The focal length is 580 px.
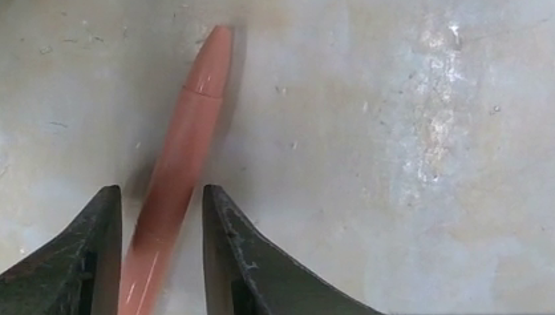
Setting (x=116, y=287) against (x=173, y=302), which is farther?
(x=173, y=302)

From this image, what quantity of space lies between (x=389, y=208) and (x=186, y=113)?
5.7 centimetres

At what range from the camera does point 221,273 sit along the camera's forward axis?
4.54 inches

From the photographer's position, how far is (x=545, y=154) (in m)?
0.152

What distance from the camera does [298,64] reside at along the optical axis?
145mm

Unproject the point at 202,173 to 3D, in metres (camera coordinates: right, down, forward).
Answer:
(-0.020, 0.004, 0.150)

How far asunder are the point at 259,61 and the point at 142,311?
74 mm

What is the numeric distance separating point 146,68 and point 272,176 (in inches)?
1.68

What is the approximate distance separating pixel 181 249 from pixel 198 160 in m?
0.027

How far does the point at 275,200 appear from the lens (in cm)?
15.3

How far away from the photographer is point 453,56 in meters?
0.145

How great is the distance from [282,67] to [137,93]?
0.038 m

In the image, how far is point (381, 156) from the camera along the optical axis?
151mm

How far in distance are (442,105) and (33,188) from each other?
109 millimetres

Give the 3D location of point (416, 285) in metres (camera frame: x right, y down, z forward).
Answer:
(0.035, 0.033, 0.159)

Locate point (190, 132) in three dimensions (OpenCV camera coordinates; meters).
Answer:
(-0.022, -0.006, 0.142)

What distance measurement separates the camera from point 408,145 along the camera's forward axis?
0.150 meters

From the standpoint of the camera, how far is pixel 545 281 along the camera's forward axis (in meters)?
0.159

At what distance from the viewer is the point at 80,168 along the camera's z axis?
14.9 centimetres
